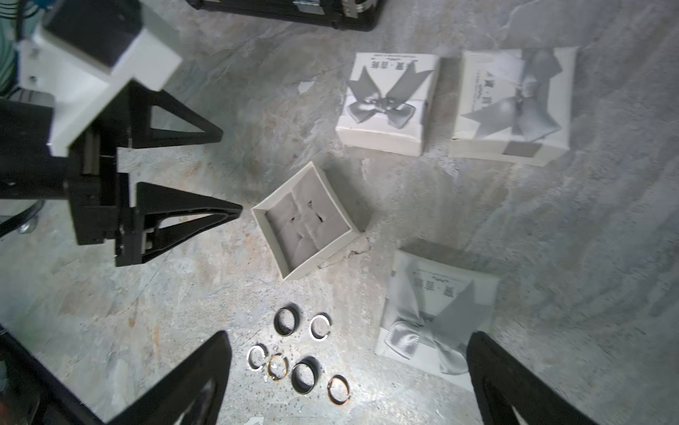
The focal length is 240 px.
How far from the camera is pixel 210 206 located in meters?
0.185

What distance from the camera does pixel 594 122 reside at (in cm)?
19.2

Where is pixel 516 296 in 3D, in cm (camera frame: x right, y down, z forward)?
(13.1, 6.2, 18.4)

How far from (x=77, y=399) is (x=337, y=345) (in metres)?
0.324

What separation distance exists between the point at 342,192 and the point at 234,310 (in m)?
0.158

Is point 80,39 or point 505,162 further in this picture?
point 505,162

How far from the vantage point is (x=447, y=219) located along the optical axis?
0.687 ft

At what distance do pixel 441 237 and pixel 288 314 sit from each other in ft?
0.516

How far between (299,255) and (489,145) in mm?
177

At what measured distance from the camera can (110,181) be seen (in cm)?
15.3

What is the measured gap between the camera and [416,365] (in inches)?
6.67

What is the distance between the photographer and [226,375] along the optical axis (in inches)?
3.73

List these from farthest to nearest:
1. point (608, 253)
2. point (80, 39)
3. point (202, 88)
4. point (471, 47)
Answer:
point (202, 88) → point (471, 47) → point (608, 253) → point (80, 39)

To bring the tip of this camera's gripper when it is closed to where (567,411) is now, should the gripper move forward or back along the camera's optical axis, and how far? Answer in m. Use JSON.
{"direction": "back", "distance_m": 0.035}

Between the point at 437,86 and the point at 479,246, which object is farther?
the point at 437,86

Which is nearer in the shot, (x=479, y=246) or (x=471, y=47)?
(x=479, y=246)

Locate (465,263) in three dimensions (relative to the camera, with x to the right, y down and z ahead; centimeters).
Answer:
(10.0, 4.1, 19.9)

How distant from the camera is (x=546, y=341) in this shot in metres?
0.173

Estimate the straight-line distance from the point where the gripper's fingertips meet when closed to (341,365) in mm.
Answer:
135

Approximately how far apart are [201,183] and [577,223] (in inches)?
14.63

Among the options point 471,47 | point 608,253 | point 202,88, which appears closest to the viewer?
point 608,253

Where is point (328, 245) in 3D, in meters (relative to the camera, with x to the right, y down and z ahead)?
(-0.015, 0.028, 0.203)

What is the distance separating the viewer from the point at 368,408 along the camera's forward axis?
0.195m

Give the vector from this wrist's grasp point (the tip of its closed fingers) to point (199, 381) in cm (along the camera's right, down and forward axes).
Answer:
(-4.8, 0.1, -1.9)

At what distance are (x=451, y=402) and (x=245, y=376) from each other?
182 mm

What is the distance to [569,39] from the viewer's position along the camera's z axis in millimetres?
210

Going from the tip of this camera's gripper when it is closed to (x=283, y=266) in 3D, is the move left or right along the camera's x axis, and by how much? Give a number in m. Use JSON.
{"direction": "left", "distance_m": 0.056}
